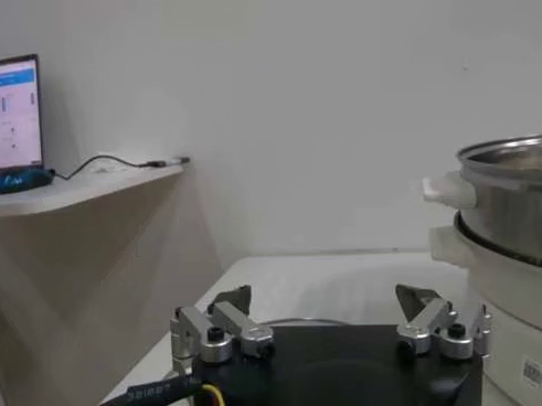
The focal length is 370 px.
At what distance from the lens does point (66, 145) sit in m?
0.855

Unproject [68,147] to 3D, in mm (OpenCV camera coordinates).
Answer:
(-450, -124, 855)

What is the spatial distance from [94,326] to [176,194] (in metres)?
0.454

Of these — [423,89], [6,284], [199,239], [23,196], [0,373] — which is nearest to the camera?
[23,196]

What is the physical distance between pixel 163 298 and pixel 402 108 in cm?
67.9

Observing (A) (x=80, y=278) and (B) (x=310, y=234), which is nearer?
(B) (x=310, y=234)

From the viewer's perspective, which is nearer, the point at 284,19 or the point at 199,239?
the point at 284,19

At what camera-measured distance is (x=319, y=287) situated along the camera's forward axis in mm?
598

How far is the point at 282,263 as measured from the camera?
28.59 inches

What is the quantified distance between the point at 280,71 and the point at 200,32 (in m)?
0.172

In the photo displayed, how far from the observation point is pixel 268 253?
0.781m

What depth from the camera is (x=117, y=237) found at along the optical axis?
34.68 inches

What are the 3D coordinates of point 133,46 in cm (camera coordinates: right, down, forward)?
(-27.2, -31.0, 75.2)

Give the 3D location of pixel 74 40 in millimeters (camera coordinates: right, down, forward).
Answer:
(-400, -333, 785)

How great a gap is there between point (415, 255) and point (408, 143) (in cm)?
20.8

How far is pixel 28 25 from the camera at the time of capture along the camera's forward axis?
0.807 m

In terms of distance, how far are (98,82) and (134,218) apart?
0.979ft

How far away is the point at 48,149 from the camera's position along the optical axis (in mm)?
870

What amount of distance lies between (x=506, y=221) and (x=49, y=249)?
39.63 inches

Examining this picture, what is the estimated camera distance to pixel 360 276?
24.24 inches

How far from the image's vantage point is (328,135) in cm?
68.3

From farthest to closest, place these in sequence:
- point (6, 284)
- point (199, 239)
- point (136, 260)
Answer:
point (6, 284), point (136, 260), point (199, 239)

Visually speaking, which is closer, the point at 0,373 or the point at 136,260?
the point at 136,260
